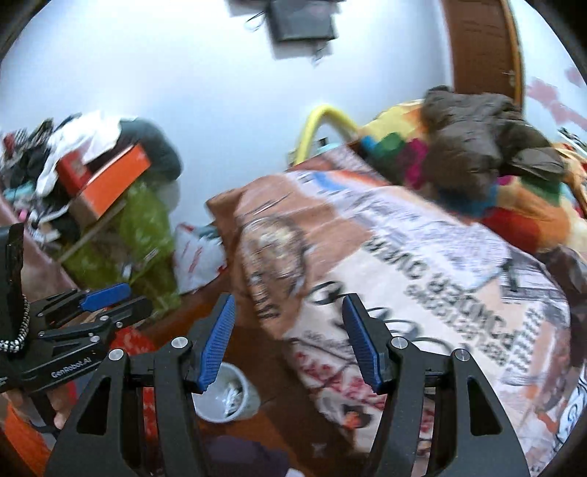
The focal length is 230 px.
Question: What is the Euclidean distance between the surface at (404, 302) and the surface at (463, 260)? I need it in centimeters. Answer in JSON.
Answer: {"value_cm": 15.3}

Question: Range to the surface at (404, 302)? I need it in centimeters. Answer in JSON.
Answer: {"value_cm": 29.9}

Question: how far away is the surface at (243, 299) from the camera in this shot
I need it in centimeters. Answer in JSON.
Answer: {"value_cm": 47.0}

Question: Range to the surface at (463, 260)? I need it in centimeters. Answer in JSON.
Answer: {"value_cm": 31.3}

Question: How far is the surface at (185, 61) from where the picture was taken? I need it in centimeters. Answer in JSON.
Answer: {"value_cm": 74.2}

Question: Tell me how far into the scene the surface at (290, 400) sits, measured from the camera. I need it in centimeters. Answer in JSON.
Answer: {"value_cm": 61.3}

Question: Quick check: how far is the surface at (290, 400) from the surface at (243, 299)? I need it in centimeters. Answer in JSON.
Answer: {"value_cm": 43.4}

